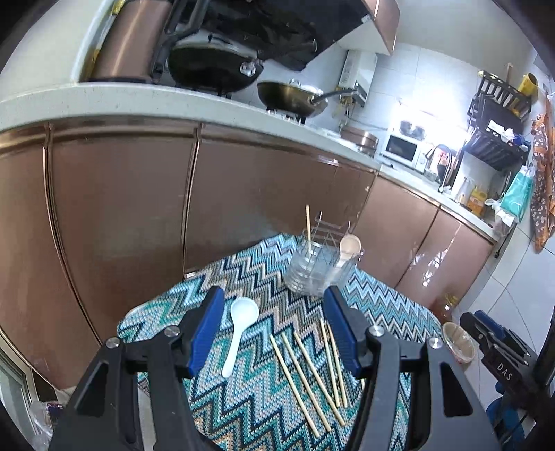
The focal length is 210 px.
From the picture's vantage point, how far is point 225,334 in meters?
0.313

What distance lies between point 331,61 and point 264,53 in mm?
1180

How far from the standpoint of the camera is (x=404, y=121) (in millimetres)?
1363

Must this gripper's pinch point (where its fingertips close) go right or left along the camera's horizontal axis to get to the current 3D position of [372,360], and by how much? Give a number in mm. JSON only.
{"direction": "right", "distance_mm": 37}

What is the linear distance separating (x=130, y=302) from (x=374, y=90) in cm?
218.4

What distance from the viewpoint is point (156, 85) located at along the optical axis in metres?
0.268

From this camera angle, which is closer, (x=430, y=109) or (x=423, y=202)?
(x=423, y=202)

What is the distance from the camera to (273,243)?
0.622 m

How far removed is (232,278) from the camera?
1.454 ft

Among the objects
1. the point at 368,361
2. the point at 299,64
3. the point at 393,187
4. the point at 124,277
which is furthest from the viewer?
the point at 393,187

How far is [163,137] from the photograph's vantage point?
0.279m

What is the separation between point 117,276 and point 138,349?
0.362 m

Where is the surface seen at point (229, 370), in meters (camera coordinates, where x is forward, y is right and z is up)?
(0.254, -0.064, -0.195)

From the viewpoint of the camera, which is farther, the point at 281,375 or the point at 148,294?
the point at 148,294

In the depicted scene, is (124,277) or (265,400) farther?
(124,277)

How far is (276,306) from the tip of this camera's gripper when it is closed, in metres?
0.297

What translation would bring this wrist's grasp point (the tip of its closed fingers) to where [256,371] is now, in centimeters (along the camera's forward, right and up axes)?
(13.8, -2.6, -16.9)

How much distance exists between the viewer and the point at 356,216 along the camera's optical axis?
1249mm

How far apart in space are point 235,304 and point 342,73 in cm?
174.8

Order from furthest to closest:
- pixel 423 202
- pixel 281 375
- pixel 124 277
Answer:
pixel 423 202 > pixel 124 277 > pixel 281 375

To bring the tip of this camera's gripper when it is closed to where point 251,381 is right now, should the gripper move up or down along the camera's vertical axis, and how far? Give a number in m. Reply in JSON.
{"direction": "down", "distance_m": 0.176}

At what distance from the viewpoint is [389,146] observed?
1.515 meters

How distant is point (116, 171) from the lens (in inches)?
9.71

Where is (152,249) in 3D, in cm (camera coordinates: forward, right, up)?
(36.7, -23.8, -3.1)

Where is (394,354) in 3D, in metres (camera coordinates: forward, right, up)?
(0.060, 0.044, -0.044)

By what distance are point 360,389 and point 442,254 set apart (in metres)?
1.120

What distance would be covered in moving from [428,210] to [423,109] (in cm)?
102.1
